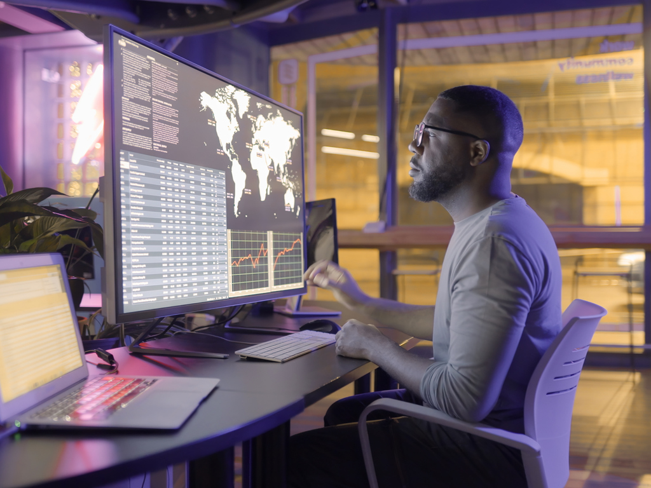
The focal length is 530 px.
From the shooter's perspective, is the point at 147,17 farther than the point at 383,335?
Yes

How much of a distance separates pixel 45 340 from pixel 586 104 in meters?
5.00

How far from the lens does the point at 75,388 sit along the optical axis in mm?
842

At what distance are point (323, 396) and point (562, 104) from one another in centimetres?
471

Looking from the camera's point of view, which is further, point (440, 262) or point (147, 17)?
point (440, 262)

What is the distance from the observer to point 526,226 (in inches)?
39.5

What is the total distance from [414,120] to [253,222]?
12.2 feet

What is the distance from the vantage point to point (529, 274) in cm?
93

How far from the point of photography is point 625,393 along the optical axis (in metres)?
3.32

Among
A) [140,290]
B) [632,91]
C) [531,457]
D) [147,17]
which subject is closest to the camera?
[531,457]

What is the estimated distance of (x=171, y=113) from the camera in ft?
3.70

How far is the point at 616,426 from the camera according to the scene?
271 cm

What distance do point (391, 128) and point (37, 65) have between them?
3.21 metres

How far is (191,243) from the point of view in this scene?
1172 millimetres

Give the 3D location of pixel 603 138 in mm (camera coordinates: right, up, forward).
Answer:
(2493, 951, 4623)

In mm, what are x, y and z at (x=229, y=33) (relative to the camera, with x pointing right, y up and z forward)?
(-840, 1861, 4737)

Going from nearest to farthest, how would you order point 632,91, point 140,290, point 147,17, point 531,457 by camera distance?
point 531,457, point 140,290, point 147,17, point 632,91

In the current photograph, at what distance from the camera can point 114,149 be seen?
3.23ft

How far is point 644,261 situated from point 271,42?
13.0 ft

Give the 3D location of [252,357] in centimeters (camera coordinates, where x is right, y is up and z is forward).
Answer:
(-15, -24, 112)

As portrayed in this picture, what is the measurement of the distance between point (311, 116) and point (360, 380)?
4.08 meters

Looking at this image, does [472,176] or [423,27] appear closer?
[472,176]

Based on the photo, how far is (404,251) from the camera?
15.8 ft
